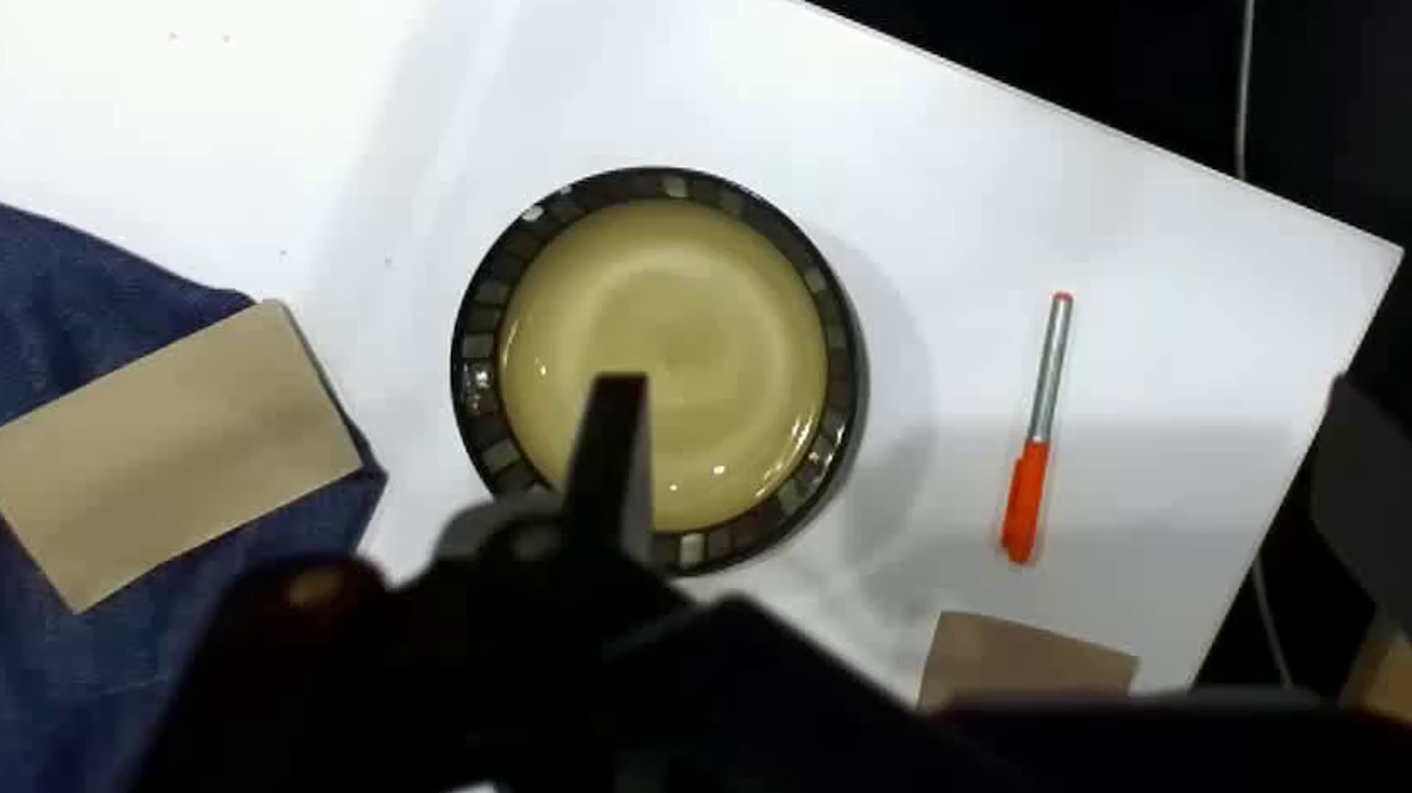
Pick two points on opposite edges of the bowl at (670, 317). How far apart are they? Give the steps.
True size ≈ 19.8 cm
Opposite edges: (475, 277), (854, 446)
Size in the image = √((854 - 475)² + (446 - 277)²) = 415 px
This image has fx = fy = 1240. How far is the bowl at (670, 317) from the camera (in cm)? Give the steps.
Depth = focal length · true size / size in the image = 1240 · 19.8 / 415 = 59.2 cm
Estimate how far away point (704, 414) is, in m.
0.639
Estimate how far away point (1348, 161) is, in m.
1.366
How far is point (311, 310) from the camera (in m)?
0.666
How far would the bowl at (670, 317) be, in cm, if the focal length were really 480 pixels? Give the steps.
Depth = focal length · true size / size in the image = 480 · 19.8 / 415 = 22.9 cm
